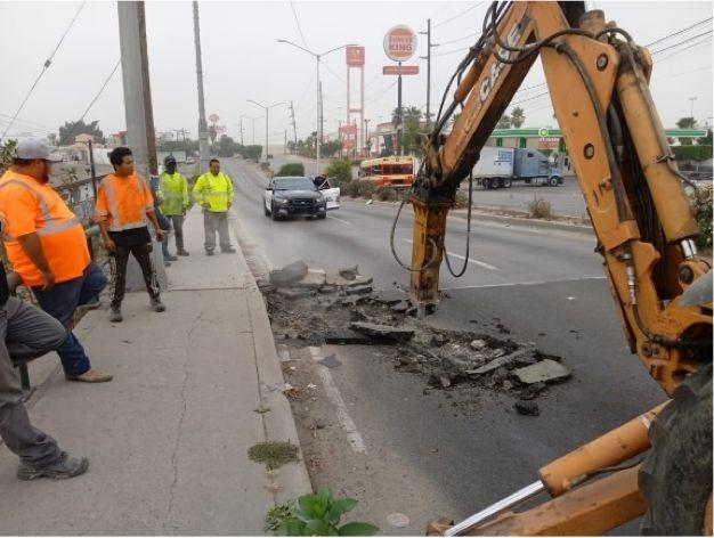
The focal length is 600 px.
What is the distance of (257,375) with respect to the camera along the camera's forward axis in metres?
5.01

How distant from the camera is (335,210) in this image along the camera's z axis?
25734 millimetres

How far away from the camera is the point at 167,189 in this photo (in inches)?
422

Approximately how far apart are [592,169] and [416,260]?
3.47 m

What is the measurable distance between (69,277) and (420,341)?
3.38 metres

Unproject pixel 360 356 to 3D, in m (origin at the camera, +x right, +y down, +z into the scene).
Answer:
(0.04, 0.87, 6.03)

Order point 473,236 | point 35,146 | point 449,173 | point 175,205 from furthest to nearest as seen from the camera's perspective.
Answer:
1. point 473,236
2. point 175,205
3. point 449,173
4. point 35,146

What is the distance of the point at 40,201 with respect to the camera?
415cm

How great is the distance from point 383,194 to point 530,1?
28.6m

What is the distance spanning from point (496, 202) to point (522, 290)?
21331 mm

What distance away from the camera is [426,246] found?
6539 mm

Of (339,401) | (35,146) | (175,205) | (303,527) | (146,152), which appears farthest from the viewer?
(175,205)

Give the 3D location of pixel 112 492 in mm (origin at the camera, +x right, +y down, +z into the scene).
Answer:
(-1310, 1200, 3238)

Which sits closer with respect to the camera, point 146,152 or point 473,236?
point 146,152

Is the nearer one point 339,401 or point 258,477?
point 258,477

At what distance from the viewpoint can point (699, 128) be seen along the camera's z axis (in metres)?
61.2

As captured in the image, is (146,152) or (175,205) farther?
(175,205)

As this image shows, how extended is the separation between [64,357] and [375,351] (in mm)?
2854

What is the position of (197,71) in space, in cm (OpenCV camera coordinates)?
(-665, -827, 2528)

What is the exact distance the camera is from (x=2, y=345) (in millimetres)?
3277

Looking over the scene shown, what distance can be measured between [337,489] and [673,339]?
2.04 metres

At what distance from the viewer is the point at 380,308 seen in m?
7.69

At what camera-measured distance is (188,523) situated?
2.99m
